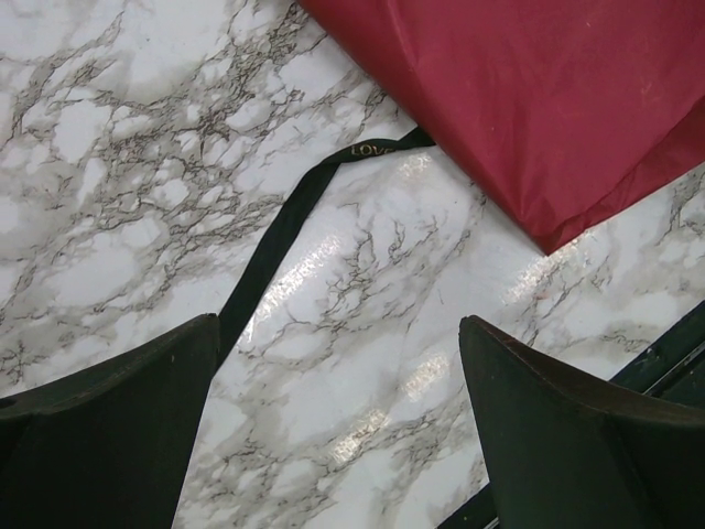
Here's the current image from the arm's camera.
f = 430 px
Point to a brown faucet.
No brown faucet visible
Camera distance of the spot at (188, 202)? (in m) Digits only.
0.362
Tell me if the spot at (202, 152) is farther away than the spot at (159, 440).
Yep
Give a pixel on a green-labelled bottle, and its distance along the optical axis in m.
Green-labelled bottle not visible
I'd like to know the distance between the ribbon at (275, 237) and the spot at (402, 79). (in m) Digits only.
0.159
